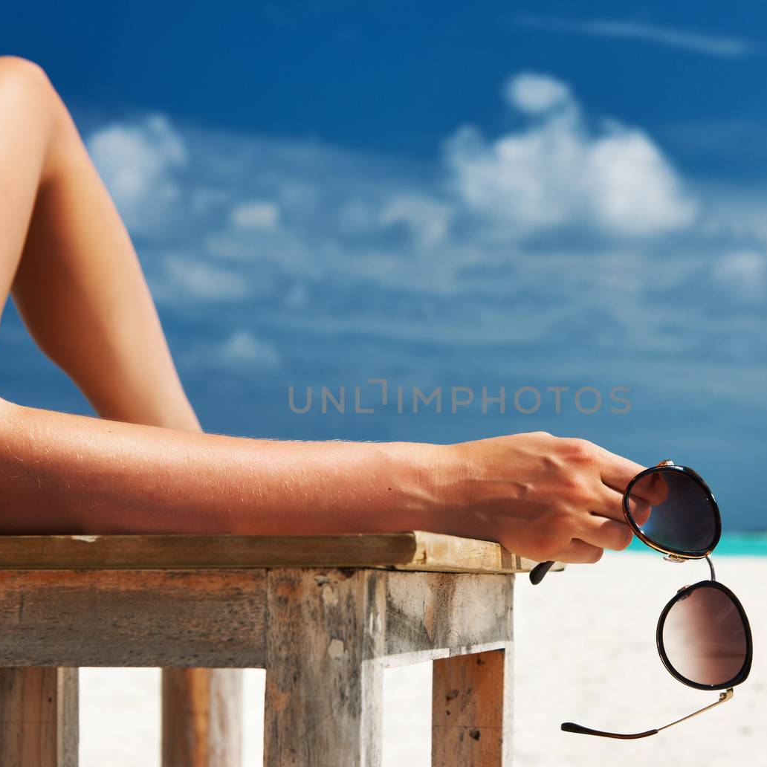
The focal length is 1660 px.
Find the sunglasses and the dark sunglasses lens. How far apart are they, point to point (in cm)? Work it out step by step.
Sunglasses: pixel (698, 606), depth ~ 85.8 cm
Dark sunglasses lens: pixel (706, 636), depth ~ 85.7 cm
Gap across the image ~ 1.6 cm
Depth gap = 85.8 - 85.7 = 0.1 cm
Distance = sqrt(gap across the image**2 + depth gap**2) = sqrt(1.6**2 + 0.1**2) = 1.6 cm
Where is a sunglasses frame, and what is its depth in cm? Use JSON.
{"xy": [675, 598], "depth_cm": 86.0}
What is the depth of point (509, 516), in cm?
81.1
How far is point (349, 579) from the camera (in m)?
0.715
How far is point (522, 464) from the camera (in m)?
0.803
